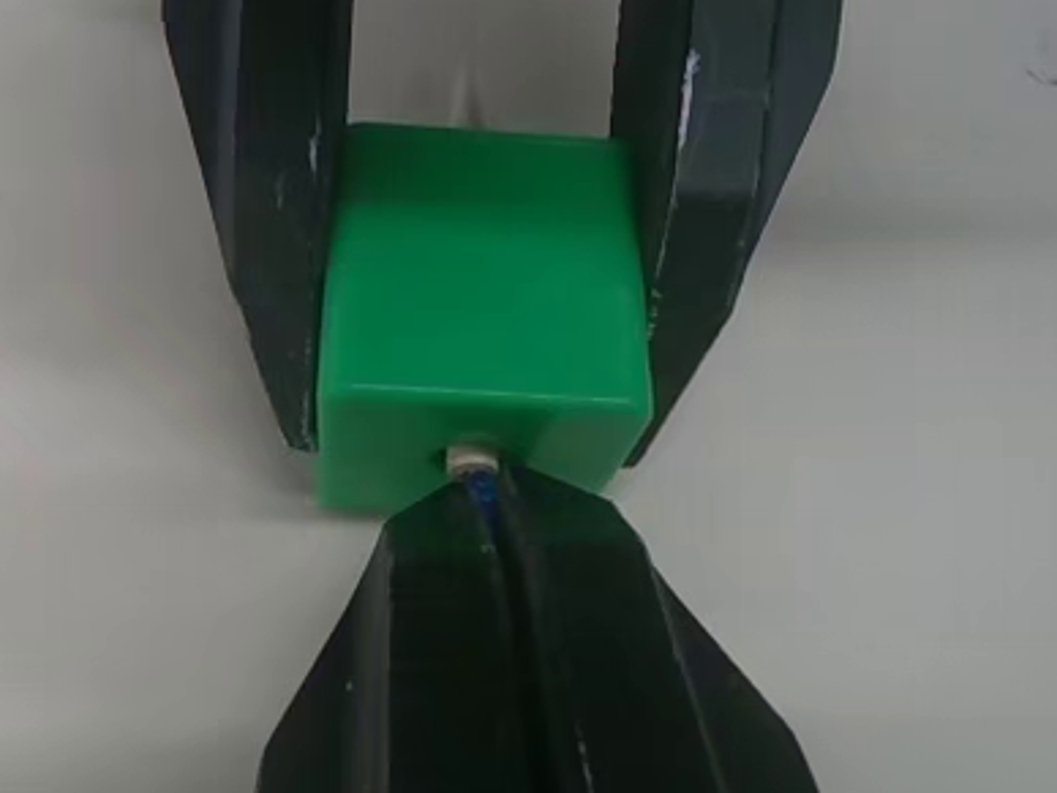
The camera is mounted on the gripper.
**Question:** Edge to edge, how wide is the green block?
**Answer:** approx. 28 mm

